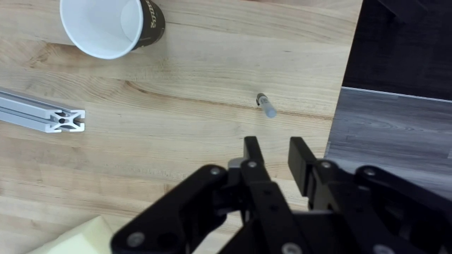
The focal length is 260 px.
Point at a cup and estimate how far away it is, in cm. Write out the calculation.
Location: (112, 26)
Edges: (65, 29), (164, 29)
Apparent size = 164 − 65 = 99 px
Real size ≈ 11.9 cm
Distance = focal length × real size ÷ apparent size = 260 × 11.9 ÷ 99 = 31.3 cm
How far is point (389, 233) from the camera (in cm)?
7.6
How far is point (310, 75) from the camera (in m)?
0.365
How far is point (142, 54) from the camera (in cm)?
38.4
